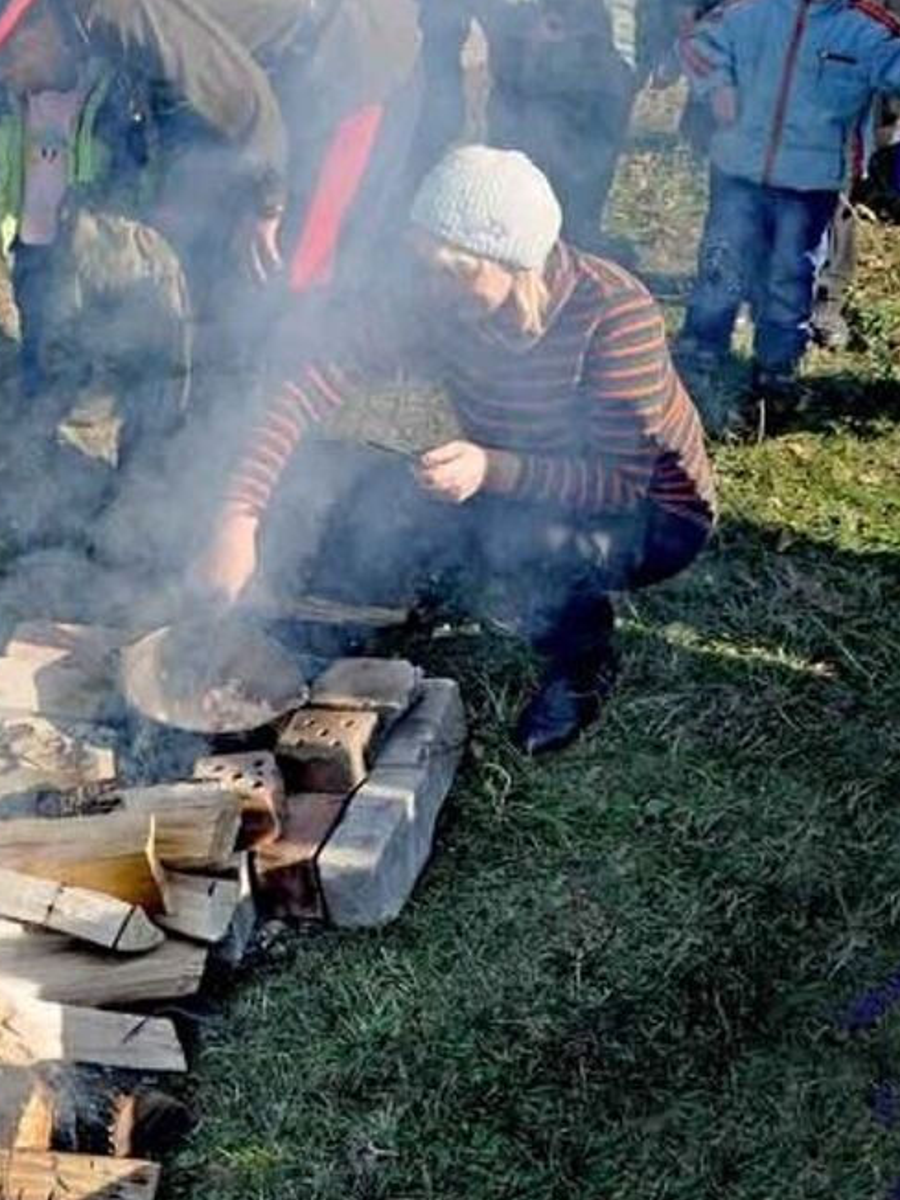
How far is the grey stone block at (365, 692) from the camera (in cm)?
387.3
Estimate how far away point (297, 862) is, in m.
3.51
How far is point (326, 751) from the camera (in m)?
3.68
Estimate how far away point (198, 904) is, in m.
3.38
